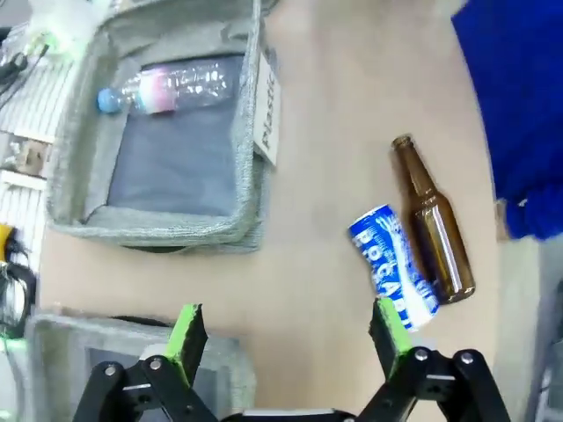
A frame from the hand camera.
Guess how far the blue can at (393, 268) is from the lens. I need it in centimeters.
29 cm.
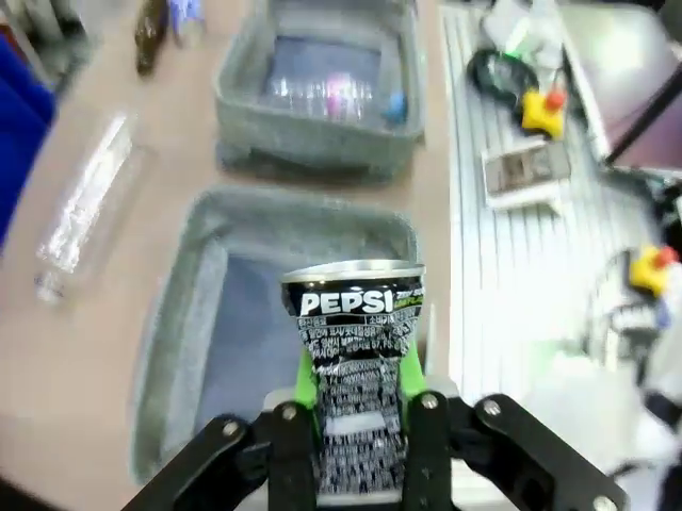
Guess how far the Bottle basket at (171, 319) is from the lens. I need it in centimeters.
35 cm.
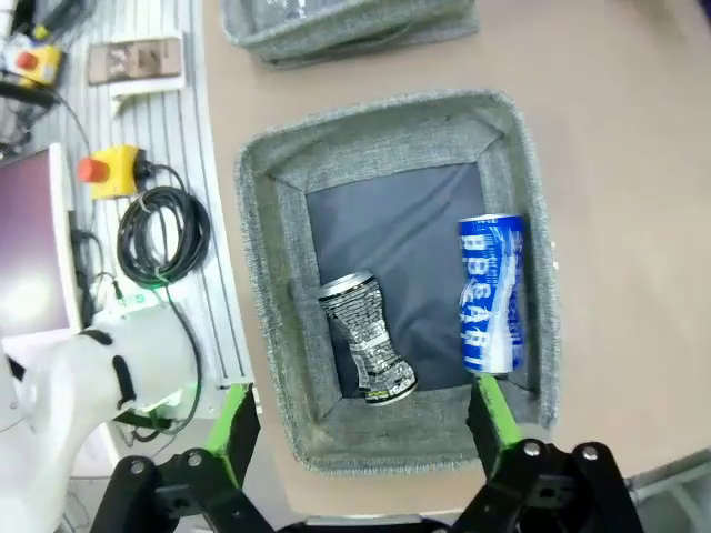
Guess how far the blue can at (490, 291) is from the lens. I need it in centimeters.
30 cm.
